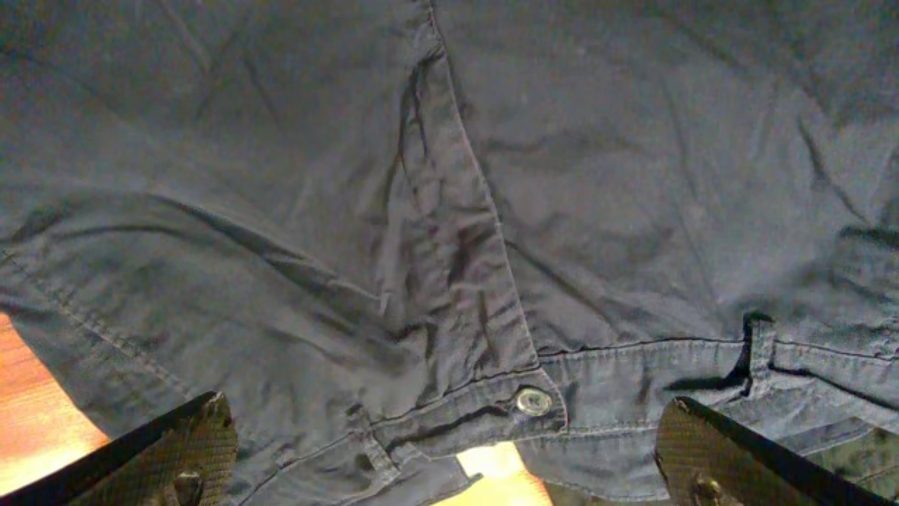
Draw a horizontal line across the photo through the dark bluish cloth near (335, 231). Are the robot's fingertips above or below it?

below

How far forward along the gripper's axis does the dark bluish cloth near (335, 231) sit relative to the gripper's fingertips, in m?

roughly 0.167 meters

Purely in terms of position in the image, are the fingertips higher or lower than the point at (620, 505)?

higher

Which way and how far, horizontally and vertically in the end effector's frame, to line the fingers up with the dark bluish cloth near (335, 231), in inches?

2.5 inches to the left; 1.0 inches down

